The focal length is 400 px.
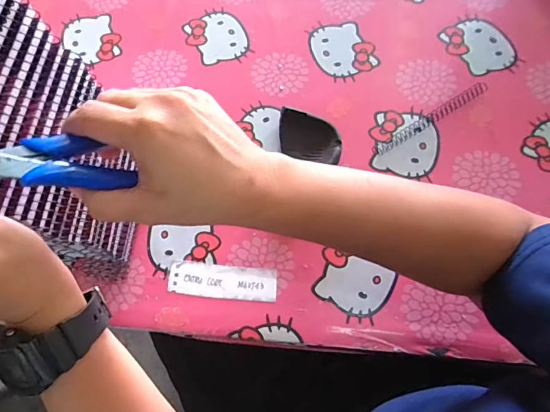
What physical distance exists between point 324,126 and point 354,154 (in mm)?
47

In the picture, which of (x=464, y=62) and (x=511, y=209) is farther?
(x=464, y=62)

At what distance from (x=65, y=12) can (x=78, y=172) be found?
1.400ft

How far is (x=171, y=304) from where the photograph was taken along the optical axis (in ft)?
1.291

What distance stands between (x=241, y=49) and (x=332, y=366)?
387mm

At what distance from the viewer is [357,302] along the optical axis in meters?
0.395

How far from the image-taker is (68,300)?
237 mm

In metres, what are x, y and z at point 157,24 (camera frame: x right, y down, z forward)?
(-0.152, -0.236, 0.510)

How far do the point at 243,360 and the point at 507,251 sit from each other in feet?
0.960

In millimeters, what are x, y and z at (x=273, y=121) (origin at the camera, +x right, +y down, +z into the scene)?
(-2, -98, 459)

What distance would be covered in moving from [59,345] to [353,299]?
0.261 metres

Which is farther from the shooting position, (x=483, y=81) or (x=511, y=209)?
(x=483, y=81)

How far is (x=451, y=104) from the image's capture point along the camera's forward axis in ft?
1.508

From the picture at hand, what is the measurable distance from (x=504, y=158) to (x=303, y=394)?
1.091ft

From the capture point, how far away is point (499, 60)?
0.482m

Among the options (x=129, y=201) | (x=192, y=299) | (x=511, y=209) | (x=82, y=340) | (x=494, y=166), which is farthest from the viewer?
(x=494, y=166)

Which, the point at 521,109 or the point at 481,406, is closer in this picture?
the point at 481,406

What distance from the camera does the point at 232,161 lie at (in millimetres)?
224

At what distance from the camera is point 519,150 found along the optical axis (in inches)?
17.49

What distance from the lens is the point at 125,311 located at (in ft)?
1.283

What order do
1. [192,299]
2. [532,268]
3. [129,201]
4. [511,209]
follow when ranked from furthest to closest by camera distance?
[192,299]
[511,209]
[532,268]
[129,201]

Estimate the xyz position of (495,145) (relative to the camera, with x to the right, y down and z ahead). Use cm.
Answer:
(23.8, -6.5, 44.4)

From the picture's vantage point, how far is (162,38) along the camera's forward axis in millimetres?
502
